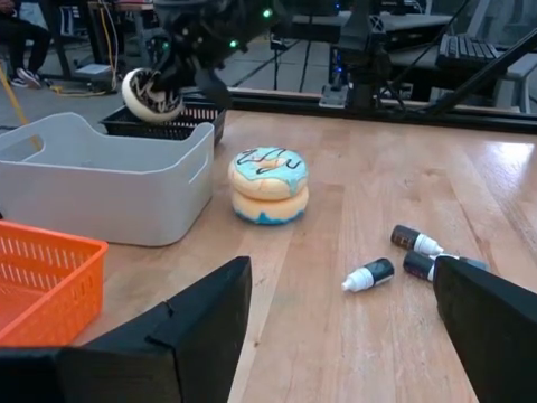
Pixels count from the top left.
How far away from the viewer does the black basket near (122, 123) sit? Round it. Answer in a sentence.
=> The depth is 48 centimeters.
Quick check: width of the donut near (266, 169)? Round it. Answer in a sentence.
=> My estimate is 8 centimeters.
